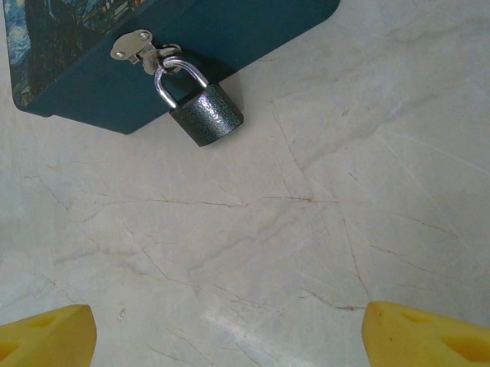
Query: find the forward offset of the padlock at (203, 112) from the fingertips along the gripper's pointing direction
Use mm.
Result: 108 millimetres
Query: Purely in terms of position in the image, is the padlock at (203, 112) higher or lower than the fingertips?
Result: higher
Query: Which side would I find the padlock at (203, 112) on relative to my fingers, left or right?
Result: left
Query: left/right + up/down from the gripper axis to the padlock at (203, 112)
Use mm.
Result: 12 millimetres to the left, 37 millimetres up
